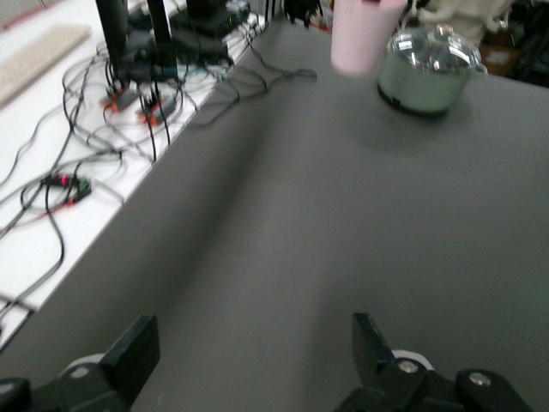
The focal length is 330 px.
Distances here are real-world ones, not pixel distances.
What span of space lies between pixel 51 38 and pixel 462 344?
133.6 centimetres

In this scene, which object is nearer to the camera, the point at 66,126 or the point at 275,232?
the point at 275,232

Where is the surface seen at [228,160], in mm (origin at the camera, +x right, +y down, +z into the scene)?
(-114, -114, 778)

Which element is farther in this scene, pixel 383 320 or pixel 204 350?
pixel 383 320

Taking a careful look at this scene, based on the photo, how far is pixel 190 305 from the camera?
0.566 m

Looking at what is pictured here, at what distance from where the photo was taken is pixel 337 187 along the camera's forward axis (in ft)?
2.487

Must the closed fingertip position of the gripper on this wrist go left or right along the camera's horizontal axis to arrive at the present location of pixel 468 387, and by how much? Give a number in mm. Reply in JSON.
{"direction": "right", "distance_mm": 65}

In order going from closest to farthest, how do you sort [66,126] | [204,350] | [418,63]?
[204,350] → [66,126] → [418,63]

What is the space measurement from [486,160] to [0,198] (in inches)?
44.46

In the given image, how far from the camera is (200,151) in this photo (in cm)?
79.0

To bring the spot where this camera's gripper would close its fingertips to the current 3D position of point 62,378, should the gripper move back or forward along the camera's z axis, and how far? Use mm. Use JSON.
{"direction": "back", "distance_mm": 62}

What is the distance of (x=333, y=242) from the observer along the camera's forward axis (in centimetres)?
66.7

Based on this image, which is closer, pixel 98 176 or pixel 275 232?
pixel 275 232

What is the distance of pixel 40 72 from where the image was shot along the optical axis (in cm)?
92.0

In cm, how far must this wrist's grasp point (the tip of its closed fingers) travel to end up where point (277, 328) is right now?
41.3

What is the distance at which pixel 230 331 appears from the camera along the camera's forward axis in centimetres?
54.5

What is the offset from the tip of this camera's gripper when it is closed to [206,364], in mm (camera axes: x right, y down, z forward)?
(-99, 177, 348)

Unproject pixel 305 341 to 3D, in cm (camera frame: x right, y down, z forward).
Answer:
(4.7, 21.6, 54.5)

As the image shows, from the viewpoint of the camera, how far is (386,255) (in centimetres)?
66.0

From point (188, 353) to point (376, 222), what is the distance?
0.443 metres

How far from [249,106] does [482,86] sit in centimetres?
78.4

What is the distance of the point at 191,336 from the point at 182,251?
0.529 ft

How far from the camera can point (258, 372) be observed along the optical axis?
51.0 cm

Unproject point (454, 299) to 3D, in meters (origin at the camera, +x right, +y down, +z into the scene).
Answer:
(0.329, 0.166, 0.613)

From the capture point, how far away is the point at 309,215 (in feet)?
2.301

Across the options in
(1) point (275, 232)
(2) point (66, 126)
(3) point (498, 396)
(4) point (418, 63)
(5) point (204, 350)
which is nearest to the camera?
(3) point (498, 396)

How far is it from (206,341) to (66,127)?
0.639 metres
